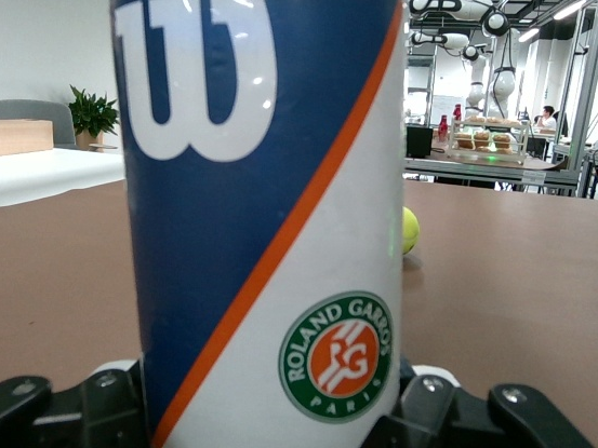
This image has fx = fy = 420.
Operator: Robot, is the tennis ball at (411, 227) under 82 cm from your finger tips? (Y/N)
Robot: Y
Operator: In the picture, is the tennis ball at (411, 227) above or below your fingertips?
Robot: In the picture, the tennis ball at (411, 227) is above the fingertips.
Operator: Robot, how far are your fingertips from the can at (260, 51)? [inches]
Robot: The fingertips are 5.0 in from the can at (260, 51).
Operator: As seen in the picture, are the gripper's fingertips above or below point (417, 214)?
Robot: The gripper's fingertips appear below point (417, 214) in the picture.
